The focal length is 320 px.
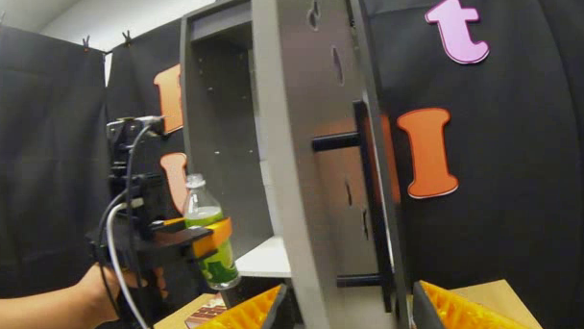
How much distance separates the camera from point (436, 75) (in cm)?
82.8

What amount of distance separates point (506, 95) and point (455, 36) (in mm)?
273

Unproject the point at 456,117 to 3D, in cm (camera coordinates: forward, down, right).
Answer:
(82.0, -15.8, 49.3)

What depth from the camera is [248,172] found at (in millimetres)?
783

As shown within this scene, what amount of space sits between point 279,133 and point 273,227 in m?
0.754

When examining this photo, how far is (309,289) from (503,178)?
35.91 inches

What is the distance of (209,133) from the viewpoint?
0.661 meters

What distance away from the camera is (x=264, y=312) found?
0.434ft

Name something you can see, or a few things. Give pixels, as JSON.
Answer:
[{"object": "cabinet door", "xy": [306, 131]}]

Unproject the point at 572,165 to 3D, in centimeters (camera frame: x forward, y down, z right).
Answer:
(69.0, 2.2, 90.1)

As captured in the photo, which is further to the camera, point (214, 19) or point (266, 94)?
point (214, 19)

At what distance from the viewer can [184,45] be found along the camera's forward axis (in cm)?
58.6

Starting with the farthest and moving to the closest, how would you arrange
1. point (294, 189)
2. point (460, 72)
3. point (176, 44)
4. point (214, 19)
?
point (176, 44), point (460, 72), point (214, 19), point (294, 189)

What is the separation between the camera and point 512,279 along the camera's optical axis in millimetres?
793

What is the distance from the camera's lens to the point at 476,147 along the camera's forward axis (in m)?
0.807

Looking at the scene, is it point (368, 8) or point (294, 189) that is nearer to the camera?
point (294, 189)

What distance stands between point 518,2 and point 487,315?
45.19 inches

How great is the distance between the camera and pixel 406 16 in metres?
0.840
